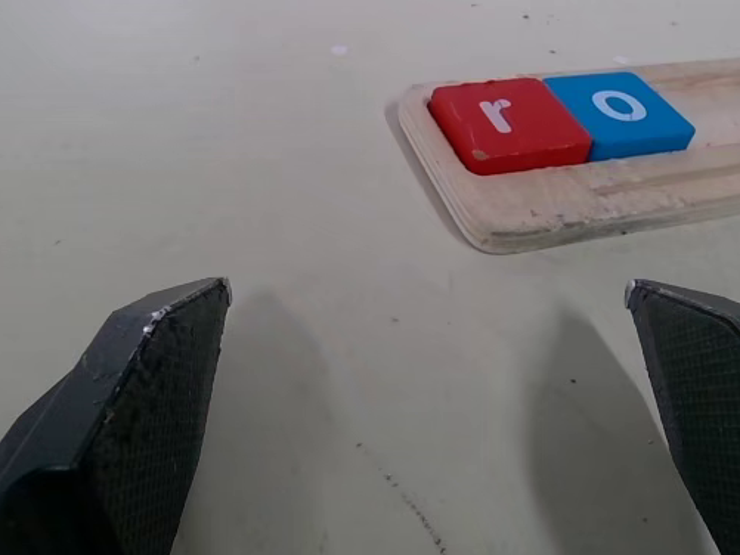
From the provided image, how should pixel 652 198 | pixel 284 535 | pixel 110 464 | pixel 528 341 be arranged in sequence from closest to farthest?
pixel 110 464, pixel 284 535, pixel 528 341, pixel 652 198

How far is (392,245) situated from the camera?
0.124 meters

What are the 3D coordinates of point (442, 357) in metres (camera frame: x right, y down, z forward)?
(0.013, 0.015, 0.107)

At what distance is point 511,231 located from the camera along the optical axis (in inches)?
4.79

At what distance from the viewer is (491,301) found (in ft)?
0.382

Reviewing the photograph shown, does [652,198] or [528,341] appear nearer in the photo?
[528,341]

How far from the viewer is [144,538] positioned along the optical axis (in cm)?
7.0

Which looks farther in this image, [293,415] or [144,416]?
[293,415]

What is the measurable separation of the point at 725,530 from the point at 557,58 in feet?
0.494

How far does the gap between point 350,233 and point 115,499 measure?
0.244 ft

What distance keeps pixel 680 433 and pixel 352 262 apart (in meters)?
0.066

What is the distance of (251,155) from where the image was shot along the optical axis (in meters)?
0.141

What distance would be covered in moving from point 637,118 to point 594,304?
0.182 feet

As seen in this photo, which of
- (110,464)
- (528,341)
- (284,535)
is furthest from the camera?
(528,341)

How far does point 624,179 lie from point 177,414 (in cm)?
11.1

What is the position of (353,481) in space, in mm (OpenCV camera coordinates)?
(-3, 32, 92)

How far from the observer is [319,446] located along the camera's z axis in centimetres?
9.5

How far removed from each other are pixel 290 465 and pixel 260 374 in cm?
1.8

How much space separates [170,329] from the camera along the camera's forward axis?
77 mm

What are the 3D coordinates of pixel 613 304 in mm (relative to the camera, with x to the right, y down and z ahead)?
(50, 6, 118)

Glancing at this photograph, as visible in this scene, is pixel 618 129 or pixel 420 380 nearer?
pixel 420 380

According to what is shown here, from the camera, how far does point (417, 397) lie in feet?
0.334

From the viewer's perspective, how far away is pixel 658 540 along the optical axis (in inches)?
3.46
